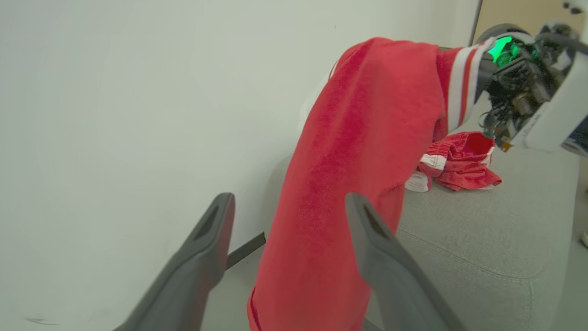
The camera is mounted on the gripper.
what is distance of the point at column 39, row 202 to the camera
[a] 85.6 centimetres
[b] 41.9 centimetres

b

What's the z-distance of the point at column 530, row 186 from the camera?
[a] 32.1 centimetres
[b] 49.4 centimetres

b

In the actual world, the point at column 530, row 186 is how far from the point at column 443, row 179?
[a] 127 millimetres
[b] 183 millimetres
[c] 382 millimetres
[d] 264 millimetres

b

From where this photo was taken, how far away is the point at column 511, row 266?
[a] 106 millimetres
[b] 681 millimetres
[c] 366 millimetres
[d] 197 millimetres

c

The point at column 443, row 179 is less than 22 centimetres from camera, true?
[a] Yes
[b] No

b

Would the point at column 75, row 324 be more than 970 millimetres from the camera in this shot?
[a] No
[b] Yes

a

